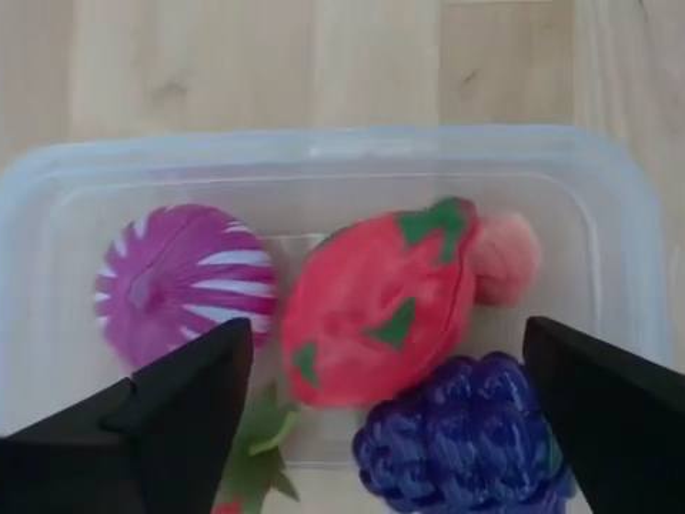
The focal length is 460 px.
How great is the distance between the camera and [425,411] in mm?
123

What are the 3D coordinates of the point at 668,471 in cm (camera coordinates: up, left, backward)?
(-3.1, -4.6, -6.4)

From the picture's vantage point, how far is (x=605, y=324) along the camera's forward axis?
6.15 inches

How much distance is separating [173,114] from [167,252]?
2.84 inches

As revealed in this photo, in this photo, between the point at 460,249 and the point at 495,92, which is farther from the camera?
the point at 495,92

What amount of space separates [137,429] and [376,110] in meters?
0.138

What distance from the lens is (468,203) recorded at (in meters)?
0.123

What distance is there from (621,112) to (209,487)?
173 mm

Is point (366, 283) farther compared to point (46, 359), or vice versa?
point (46, 359)

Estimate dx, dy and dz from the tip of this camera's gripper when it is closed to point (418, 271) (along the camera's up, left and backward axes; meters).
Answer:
(0.016, -0.008, -0.009)

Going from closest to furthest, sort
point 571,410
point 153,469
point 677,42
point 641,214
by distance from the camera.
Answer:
1. point 153,469
2. point 571,410
3. point 641,214
4. point 677,42

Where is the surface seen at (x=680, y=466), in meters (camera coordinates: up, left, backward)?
(-0.029, -0.047, -0.062)

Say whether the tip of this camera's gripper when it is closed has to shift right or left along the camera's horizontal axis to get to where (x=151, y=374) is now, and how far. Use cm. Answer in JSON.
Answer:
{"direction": "left", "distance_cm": 4.3}

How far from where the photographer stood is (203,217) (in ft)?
0.440

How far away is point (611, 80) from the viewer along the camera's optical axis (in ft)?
0.533

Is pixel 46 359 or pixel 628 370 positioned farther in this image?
pixel 46 359

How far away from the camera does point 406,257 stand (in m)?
0.118

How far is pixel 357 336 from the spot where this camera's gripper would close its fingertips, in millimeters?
12

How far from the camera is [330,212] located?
0.167m

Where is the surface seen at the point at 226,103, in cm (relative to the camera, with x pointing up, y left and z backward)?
(5.7, 4.3, -17.4)

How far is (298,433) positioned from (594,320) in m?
0.108

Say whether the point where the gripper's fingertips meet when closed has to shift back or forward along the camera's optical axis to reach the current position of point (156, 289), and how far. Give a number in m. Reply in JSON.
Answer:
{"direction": "forward", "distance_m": 0.018}

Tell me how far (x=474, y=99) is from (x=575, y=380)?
11.4 cm

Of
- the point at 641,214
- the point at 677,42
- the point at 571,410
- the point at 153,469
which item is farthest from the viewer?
the point at 677,42

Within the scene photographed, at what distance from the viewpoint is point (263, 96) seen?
0.567 feet

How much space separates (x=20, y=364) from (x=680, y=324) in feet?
0.783

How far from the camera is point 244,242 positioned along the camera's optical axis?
0.433 feet
